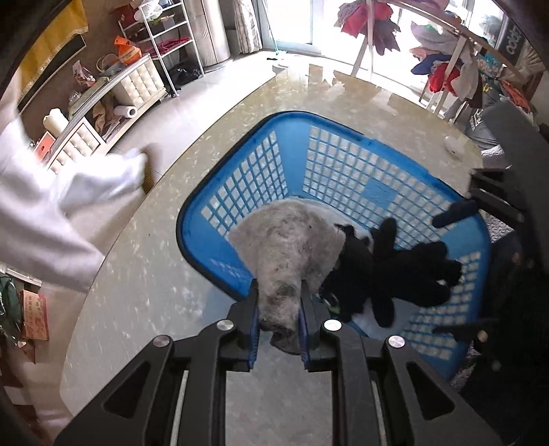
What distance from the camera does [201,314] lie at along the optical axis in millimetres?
248

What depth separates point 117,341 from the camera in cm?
23.1

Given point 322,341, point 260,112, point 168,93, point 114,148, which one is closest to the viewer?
point 322,341

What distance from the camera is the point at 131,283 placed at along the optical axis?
0.267 meters

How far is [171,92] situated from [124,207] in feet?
3.090

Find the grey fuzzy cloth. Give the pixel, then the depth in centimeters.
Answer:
(292, 247), 12.0 centimeters

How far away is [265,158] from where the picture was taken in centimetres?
21.3

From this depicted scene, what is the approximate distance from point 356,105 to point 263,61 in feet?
4.774

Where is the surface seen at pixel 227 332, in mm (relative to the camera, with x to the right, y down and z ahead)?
(-19, 39, 72)

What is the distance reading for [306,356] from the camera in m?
0.067

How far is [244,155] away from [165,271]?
20.6cm

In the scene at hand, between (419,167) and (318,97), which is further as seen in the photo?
(318,97)

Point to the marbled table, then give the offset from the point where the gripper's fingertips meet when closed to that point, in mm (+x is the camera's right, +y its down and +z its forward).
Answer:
[144, 268], offset (-206, 24, 145)

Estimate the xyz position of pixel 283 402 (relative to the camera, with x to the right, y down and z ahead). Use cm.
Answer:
(0.7, 21.6, 19.9)

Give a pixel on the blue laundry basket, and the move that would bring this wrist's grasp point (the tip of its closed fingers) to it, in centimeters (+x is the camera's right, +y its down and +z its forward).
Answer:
(343, 165), offset (7.4, -10.7, 8.7)

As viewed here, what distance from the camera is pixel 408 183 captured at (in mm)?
181

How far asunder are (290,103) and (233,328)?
0.450 meters

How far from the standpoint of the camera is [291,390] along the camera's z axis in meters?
0.205

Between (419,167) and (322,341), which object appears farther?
(419,167)

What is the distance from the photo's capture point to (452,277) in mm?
145
